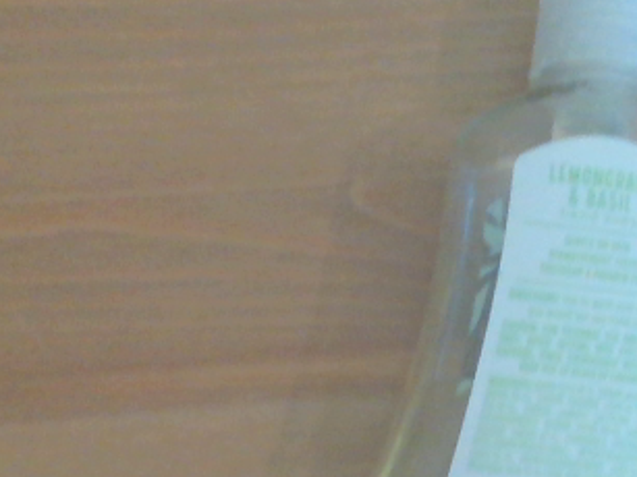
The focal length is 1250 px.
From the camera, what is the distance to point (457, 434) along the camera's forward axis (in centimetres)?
22.9

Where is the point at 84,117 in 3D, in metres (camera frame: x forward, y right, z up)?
(0.271, -0.048, 0.025)

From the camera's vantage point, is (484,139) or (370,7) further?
(370,7)

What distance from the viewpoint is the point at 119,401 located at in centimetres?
25.7

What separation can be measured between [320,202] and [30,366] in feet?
0.221

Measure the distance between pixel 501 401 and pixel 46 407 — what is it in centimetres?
9.3

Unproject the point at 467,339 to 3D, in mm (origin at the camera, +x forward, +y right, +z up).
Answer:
(233, 28, -19)

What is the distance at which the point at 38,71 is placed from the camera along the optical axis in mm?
274

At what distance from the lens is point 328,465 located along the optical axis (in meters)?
0.253

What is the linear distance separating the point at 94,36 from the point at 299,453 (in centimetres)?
9.8

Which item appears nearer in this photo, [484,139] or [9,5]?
[484,139]

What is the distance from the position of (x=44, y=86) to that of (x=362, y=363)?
0.088 metres

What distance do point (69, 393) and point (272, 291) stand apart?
4.5 cm

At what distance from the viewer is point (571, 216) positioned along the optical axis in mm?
233

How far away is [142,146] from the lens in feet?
0.885

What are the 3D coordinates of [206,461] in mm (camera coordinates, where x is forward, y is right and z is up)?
(254, -23, -45)

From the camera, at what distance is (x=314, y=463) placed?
9.97 inches

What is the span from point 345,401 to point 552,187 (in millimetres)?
62

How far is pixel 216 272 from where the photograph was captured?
0.263 meters

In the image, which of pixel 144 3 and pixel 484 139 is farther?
pixel 144 3

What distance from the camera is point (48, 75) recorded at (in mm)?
274
